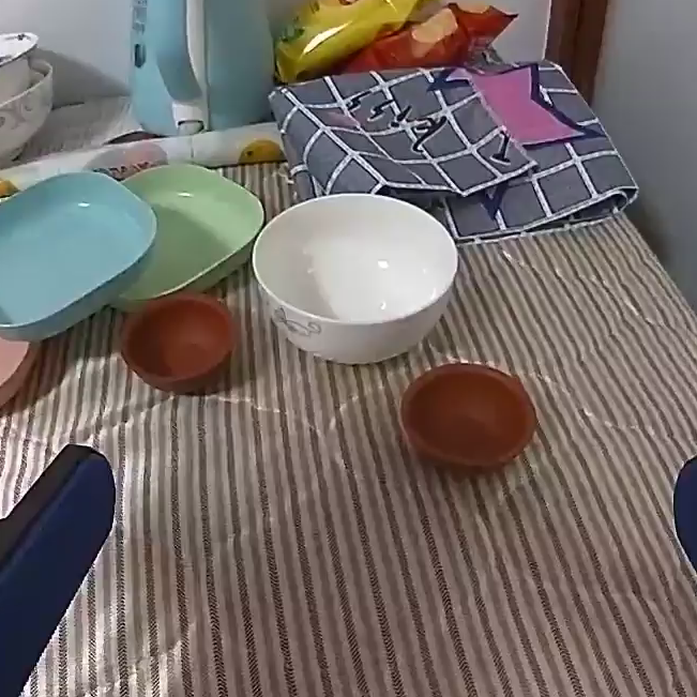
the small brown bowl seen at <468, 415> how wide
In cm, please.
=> Approximately 7.3 centimeters.
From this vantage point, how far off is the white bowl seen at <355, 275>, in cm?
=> Approximately 43.3 centimeters.
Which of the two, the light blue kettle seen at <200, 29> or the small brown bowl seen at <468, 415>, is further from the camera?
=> The light blue kettle.
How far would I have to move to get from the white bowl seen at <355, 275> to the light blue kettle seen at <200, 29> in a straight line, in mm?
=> Approximately 268 millimeters.
